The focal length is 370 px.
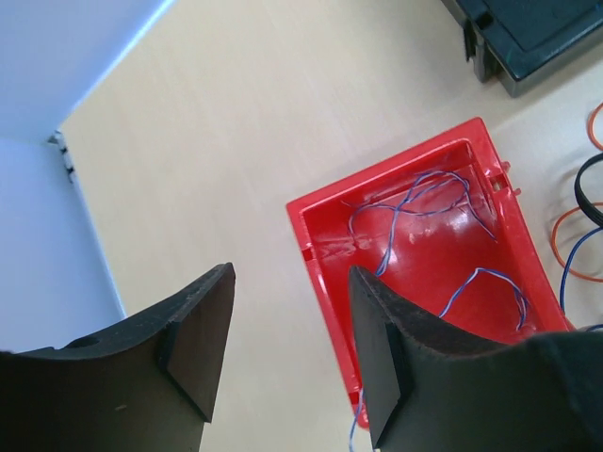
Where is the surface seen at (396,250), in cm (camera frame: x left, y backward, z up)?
(-6.9, -27.7, -1.4)

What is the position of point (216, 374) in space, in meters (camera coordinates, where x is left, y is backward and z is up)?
(0.030, -0.126, -0.049)

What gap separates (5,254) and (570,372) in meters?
0.494

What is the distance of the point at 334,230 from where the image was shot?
0.861 ft

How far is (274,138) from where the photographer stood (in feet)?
1.055

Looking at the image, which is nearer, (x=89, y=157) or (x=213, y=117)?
(x=213, y=117)

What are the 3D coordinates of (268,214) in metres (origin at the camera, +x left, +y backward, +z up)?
(0.032, -0.327, 0.015)

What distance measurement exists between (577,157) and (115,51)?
0.447 metres

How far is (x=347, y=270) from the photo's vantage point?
0.833ft

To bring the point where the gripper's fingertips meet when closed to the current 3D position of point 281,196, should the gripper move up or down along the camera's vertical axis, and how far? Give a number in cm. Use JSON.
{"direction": "up", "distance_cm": 4.6}

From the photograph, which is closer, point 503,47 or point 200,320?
point 200,320

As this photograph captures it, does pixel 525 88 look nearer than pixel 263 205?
Yes

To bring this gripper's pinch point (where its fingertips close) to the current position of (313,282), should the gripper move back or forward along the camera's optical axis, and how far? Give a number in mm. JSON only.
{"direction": "forward", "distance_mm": 74}

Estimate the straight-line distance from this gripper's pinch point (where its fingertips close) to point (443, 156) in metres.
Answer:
0.109

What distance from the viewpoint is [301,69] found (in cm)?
30.8

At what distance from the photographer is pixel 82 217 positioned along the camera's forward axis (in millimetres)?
476

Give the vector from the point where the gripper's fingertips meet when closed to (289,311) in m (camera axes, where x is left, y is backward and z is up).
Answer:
(0.007, -0.171, -0.053)

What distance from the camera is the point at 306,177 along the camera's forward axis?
309 mm

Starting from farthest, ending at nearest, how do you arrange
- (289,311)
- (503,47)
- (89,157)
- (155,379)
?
(89,157), (289,311), (503,47), (155,379)

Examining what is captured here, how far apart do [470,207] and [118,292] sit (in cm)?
37.8

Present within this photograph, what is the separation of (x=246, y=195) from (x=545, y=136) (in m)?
0.233

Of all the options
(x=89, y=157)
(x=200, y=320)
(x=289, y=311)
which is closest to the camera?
(x=200, y=320)

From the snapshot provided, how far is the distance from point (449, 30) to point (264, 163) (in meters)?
0.175

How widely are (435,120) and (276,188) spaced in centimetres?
13.9

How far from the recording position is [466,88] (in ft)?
0.831

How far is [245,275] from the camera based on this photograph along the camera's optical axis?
1.115 feet

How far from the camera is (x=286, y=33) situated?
313mm
